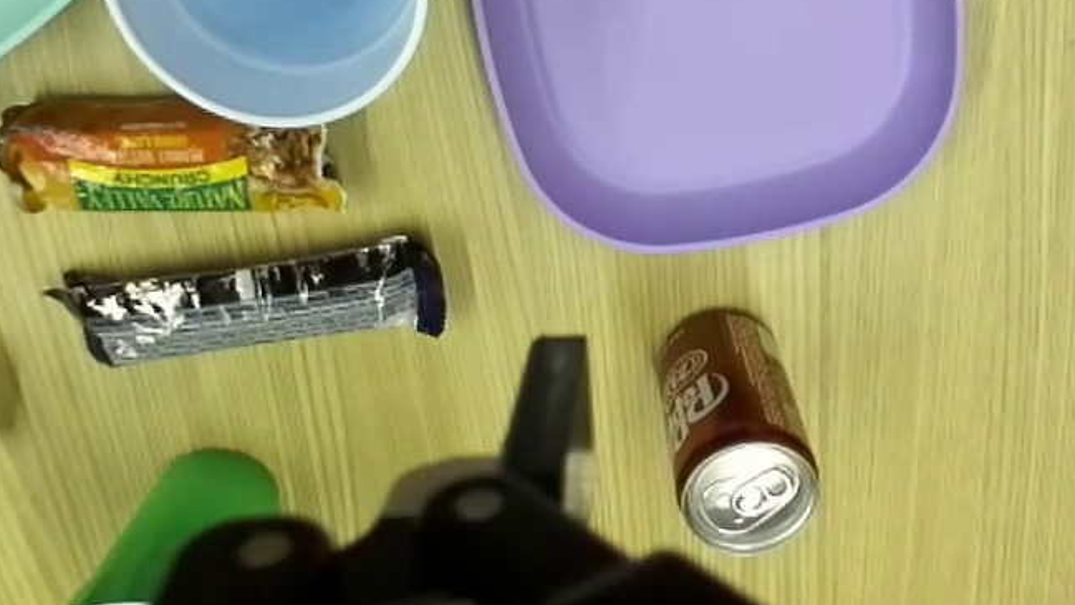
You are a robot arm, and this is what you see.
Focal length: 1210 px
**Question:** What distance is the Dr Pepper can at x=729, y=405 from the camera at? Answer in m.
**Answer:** About 0.49 metres

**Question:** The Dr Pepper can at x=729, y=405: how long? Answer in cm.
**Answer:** About 11 centimetres

